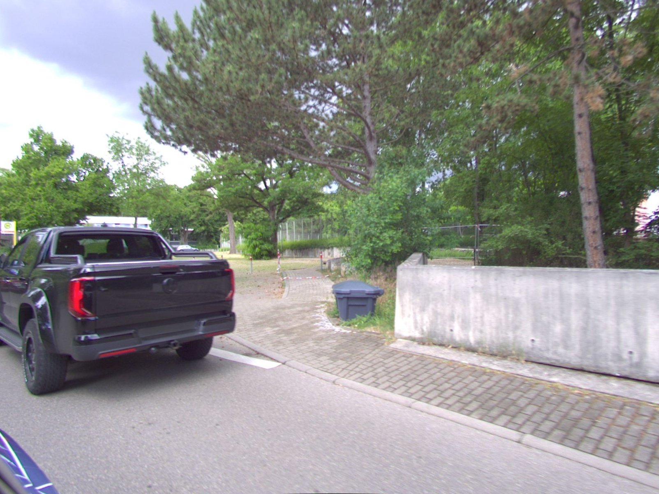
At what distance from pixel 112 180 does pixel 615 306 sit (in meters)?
41.3

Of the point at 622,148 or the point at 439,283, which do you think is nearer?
the point at 439,283

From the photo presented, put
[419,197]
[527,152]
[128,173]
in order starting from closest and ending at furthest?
[419,197], [527,152], [128,173]

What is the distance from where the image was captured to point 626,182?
38.7 ft

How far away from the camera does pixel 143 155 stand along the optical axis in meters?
40.7

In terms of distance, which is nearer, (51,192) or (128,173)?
(51,192)

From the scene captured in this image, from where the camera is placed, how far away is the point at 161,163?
40.0 m

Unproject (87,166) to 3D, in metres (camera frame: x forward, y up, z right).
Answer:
(37.96, 7.13, -22.18)

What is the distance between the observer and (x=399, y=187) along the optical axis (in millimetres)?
10166

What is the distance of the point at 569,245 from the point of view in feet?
44.5

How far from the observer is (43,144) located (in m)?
36.4

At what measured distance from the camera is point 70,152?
3893cm

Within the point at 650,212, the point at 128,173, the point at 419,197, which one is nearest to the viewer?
the point at 419,197

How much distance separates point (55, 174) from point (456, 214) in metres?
35.4

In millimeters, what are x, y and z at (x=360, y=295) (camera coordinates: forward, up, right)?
(7014, -808, 536)

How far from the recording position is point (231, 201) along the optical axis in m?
37.4

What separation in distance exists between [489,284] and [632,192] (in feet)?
37.1

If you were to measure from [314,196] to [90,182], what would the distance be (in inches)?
824

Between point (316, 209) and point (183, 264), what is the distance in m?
29.1

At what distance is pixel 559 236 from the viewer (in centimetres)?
1201

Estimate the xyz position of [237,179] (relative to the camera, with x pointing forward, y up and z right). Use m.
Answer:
(32.51, 5.15, -7.25)

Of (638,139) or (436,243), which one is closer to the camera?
(436,243)

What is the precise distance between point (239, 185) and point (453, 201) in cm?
2112
